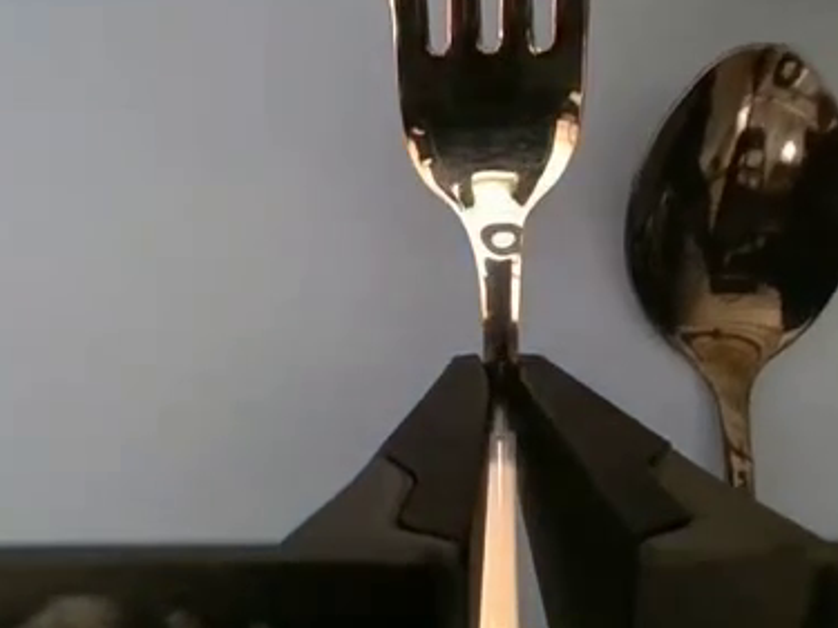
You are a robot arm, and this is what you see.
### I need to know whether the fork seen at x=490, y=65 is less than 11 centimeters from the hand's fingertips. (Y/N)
Y

